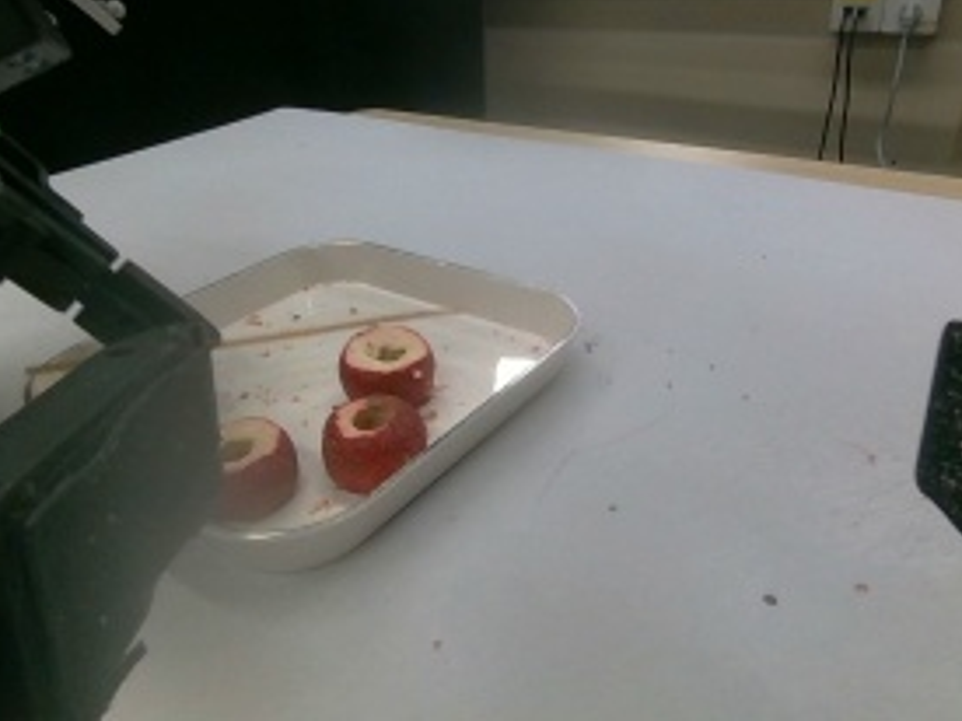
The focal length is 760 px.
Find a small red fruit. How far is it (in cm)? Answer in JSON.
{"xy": [372, 439], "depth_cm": 20.6}
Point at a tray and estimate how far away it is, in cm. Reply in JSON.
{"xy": [285, 309], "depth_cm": 32.2}
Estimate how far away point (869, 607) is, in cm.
17.0
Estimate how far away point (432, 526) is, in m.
0.203
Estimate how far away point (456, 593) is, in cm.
18.2
